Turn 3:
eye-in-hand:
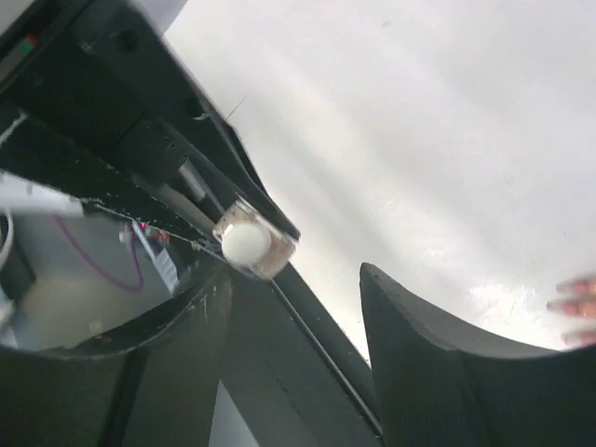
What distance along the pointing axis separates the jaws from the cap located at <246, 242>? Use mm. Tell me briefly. Roughly 16 mm.
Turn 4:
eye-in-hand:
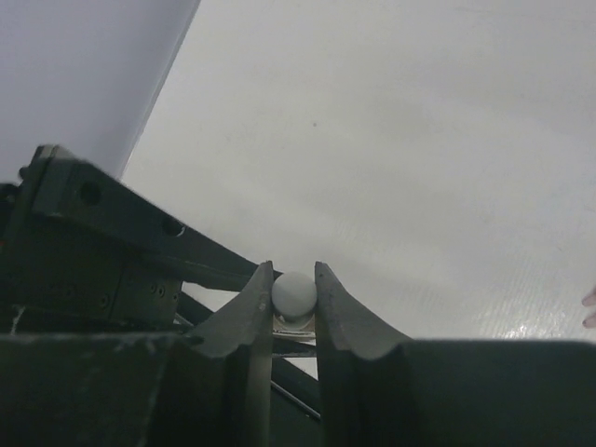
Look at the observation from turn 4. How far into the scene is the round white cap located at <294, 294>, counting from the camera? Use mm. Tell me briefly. 119 mm or so.
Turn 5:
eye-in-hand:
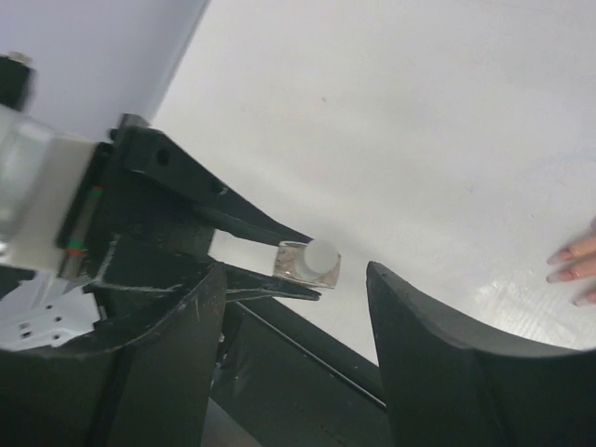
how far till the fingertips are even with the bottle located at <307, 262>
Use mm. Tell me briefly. Still 26 mm.
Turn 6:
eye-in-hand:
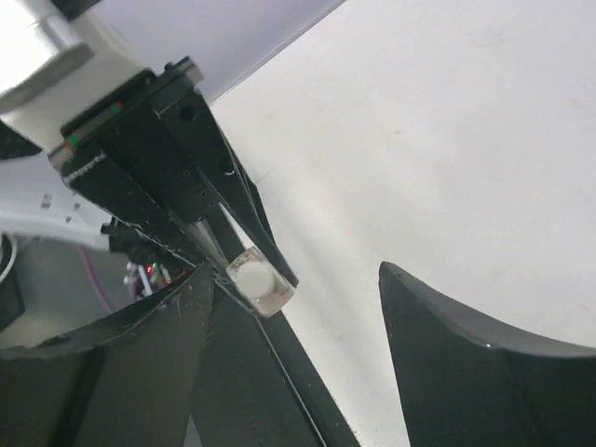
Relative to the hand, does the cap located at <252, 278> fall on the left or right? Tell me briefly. Left for the cap located at <252, 278>.
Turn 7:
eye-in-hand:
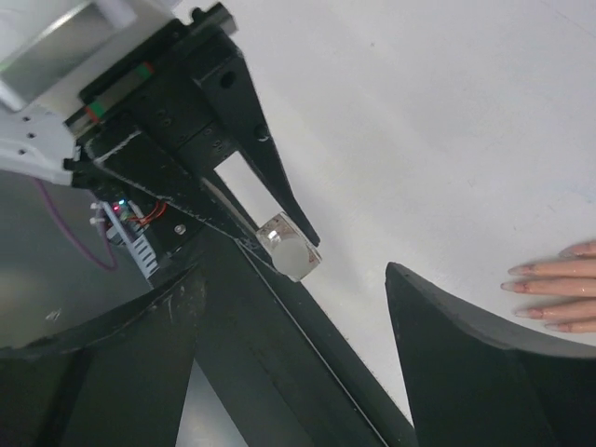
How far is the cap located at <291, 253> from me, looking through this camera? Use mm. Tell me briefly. The cap located at <291, 253> sits about 191 mm away.
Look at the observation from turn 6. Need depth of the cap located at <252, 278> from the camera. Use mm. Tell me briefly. About 186 mm.
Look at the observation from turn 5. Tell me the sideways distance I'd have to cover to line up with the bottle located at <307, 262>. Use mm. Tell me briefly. That's 6 mm right.
